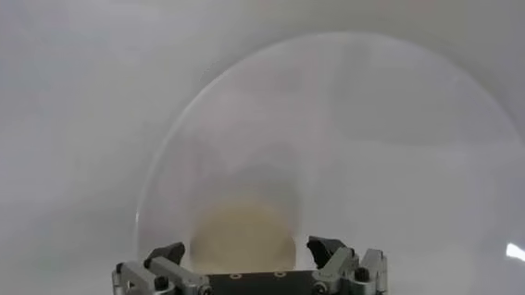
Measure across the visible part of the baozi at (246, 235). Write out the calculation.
True span ≈ 7.8 cm
Opposite edges: (192, 238), (291, 234)
Span in pixels = sqrt((291 - 192)^2 + (238 - 234)^2) = 99 px
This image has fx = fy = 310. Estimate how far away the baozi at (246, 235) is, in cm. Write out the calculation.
Distance = focal length * true span / span in pixels = 310 * 7.8 / 99 = 24.4 cm
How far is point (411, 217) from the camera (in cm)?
25.1
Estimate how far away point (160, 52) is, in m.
0.229
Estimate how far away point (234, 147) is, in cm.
23.0
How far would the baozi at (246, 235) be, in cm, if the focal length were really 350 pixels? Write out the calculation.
Distance = focal length * true span / span in pixels = 350 * 7.8 / 99 = 27.6 cm
